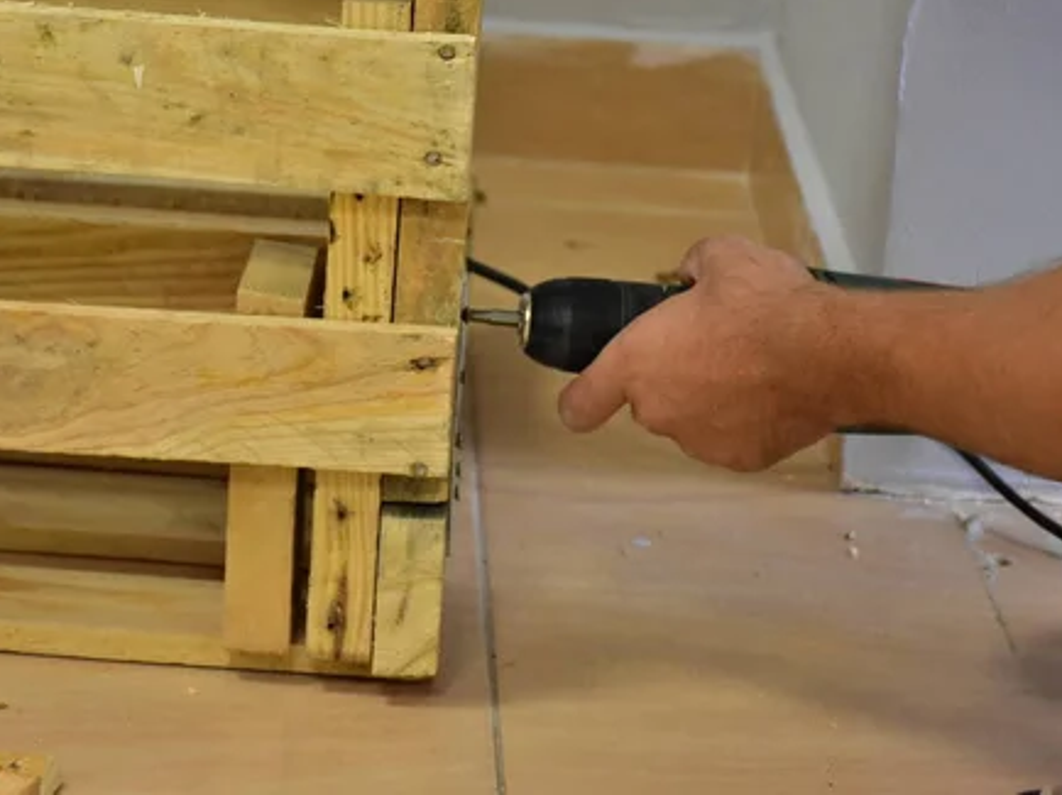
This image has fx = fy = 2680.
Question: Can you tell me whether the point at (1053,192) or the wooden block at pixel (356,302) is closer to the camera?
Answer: the wooden block at pixel (356,302)

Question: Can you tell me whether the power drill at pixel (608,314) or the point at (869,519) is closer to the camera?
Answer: the power drill at pixel (608,314)

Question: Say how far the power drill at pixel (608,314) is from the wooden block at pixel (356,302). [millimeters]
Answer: approximately 134 millimeters

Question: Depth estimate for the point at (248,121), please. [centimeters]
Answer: approximately 130.5 centimeters

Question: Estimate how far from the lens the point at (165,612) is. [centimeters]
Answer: approximately 145.0 centimeters

